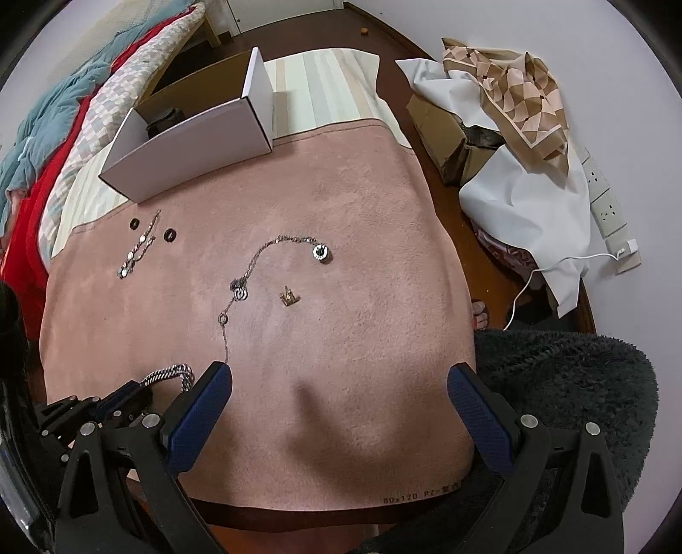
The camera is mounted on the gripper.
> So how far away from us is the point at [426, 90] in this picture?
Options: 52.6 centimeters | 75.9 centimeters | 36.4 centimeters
52.6 centimeters
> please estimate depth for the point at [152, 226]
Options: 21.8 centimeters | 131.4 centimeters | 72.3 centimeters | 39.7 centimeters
21.8 centimeters
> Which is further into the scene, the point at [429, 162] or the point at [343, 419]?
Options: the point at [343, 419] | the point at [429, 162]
the point at [429, 162]
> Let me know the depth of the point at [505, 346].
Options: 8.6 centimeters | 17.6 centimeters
17.6 centimeters
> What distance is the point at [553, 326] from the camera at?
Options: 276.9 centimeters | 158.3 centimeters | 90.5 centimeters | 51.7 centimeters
51.7 centimeters
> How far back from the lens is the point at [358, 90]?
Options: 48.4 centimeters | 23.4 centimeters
23.4 centimeters
